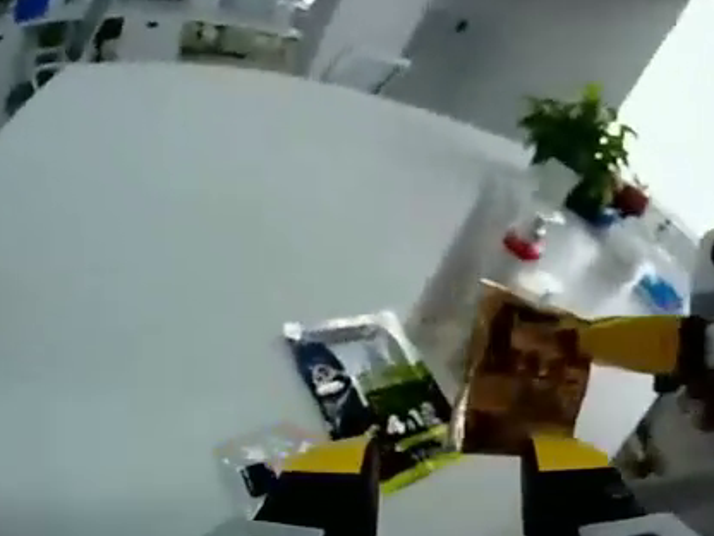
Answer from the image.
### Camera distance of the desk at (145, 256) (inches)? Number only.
12.6

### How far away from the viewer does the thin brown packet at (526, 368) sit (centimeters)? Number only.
11.8

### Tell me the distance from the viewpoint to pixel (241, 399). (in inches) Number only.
9.9

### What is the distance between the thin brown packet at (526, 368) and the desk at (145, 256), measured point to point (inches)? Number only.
13.6

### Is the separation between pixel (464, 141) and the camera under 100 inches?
Yes

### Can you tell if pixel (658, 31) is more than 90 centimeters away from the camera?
Yes

